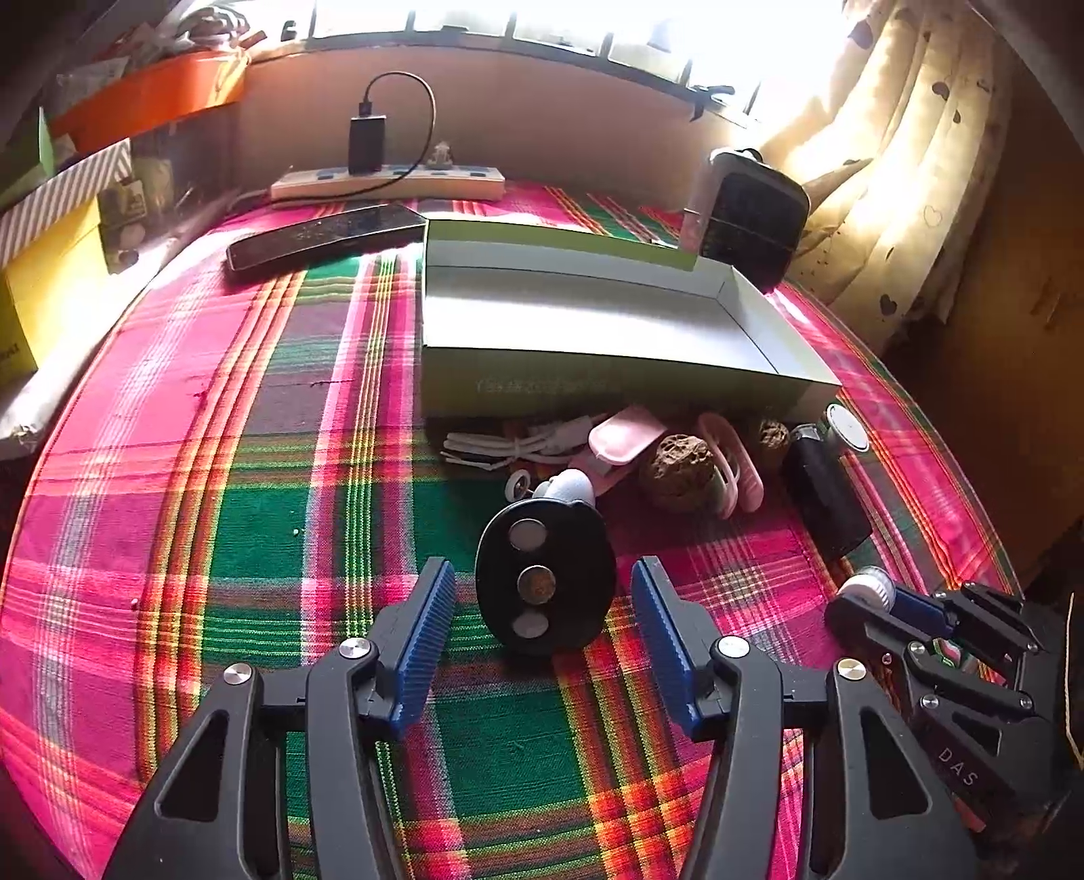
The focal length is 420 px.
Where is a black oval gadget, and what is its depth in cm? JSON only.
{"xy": [543, 586], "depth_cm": 10.6}
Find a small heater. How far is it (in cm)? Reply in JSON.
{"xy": [753, 217], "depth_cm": 29.4}
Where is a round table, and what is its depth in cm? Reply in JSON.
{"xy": [204, 474], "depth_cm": 12.5}
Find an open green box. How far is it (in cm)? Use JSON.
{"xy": [610, 380], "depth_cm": 16.7}
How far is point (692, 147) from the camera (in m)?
0.499
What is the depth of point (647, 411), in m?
0.166
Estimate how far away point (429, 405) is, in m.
0.158
